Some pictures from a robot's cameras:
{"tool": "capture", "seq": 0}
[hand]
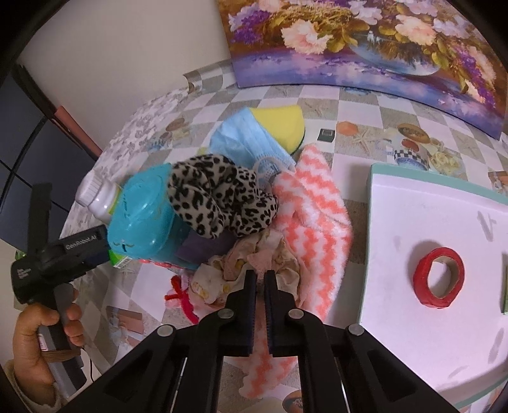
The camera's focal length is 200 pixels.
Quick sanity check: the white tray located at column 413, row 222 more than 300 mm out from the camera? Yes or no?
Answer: No.
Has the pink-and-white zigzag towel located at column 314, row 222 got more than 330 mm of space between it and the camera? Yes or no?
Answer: No.
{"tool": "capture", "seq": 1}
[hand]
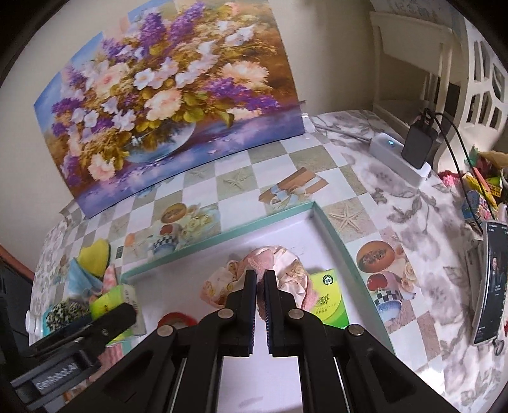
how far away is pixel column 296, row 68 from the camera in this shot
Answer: Approximately 315 mm.
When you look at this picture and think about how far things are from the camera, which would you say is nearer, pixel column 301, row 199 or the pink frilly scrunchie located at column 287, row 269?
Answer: The pink frilly scrunchie located at column 287, row 269.
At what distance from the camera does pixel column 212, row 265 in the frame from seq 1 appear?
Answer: Approximately 239 mm.
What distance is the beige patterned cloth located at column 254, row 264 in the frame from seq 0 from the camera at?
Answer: Approximately 134 mm.
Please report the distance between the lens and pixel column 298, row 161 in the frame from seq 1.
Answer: Approximately 307 mm.
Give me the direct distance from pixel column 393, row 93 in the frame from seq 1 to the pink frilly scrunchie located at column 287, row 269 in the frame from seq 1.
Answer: Approximately 596 mm.
